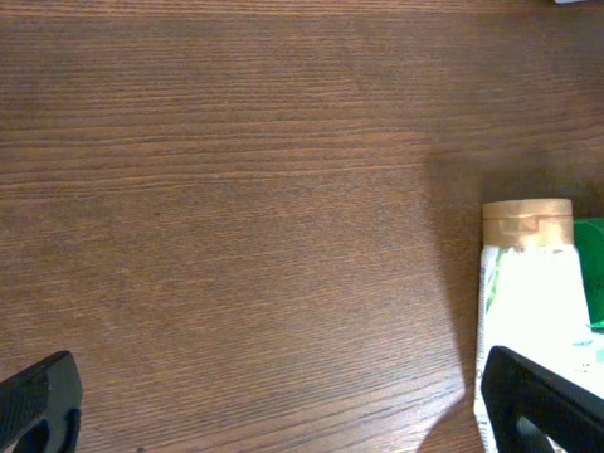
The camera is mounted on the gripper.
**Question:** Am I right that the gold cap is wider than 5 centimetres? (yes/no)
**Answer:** No

